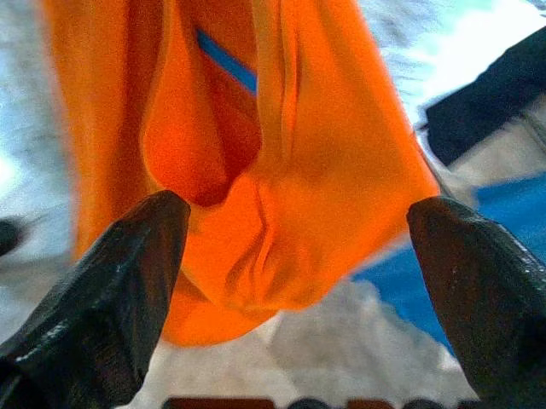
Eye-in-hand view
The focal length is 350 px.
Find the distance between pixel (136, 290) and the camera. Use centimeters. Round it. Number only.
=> 7
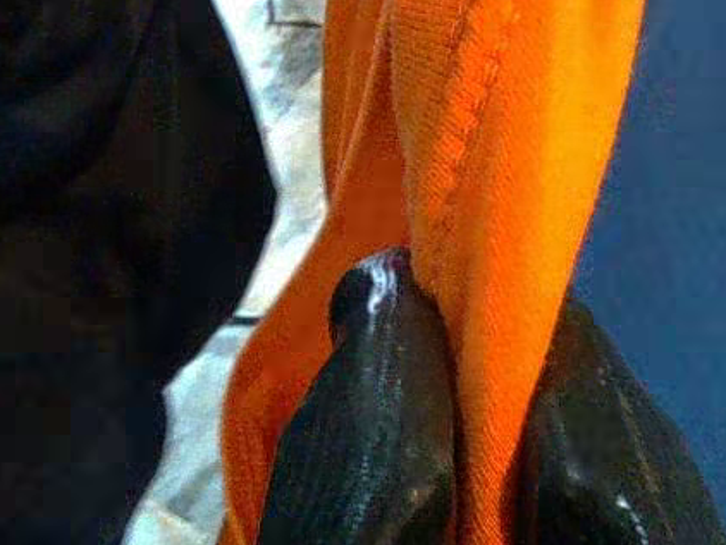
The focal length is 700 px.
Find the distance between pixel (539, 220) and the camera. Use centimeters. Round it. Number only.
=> 6
